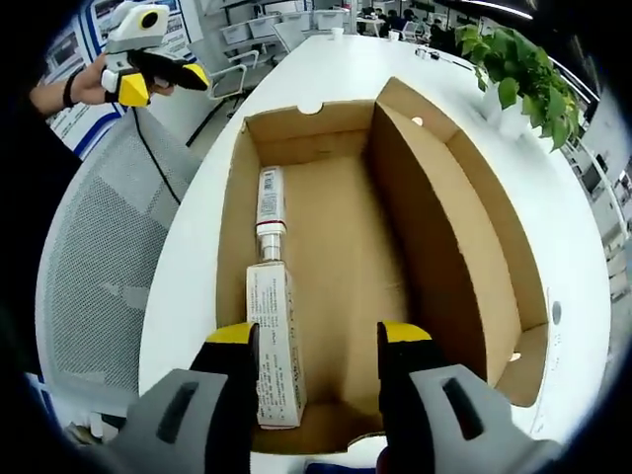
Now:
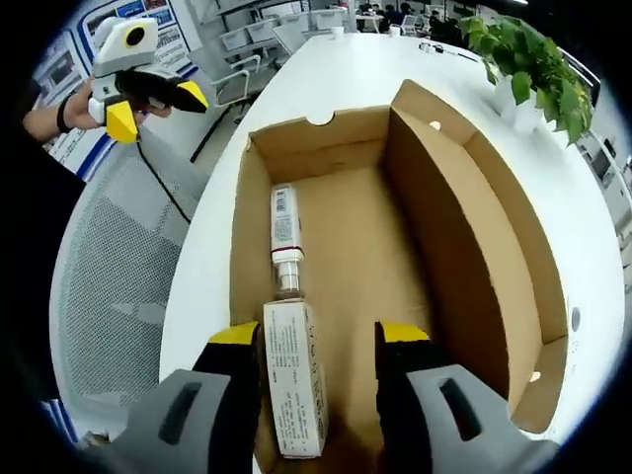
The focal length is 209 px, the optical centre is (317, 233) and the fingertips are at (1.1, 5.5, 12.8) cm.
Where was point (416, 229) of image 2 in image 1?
[394, 215]
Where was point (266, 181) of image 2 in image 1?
[256, 163]
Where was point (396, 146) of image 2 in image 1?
[379, 138]
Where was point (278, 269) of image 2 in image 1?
[262, 241]
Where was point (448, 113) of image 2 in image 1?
[430, 110]
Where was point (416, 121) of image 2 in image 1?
[399, 116]
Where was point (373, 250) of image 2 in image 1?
[352, 231]
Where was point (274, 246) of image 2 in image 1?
[259, 220]
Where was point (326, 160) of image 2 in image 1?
[313, 148]
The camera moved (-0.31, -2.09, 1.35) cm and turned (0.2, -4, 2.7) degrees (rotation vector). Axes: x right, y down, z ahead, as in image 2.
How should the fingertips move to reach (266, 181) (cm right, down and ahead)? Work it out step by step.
In image 1: (256, 163)
Lens distortion: too large to triangulate
Estimated depth ~ 21.6 cm
Right of the camera ~ -5.5 cm
Down from the camera ~ -5.7 cm
From the fingertips = (right, down, depth) - fingertips = (-5.5, -5.7, 21.6) - (1.1, 5.5, 12.8) = (-6.6, -11.2, 8.8) cm
Between the fingers? no
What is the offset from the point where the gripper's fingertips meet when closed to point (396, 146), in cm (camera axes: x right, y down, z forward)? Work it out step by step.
In image 1: (379, 138)
Lens distortion: too large to triangulate
Estimated depth ~ 19.4 cm
Right of the camera ~ 8.3 cm
Down from the camera ~ -9.1 cm
From the fingertips = (right, down, depth) - fingertips = (8.3, -9.1, 19.4) - (1.1, 5.5, 12.8) = (7.2, -14.6, 6.6) cm
Between the fingers? no
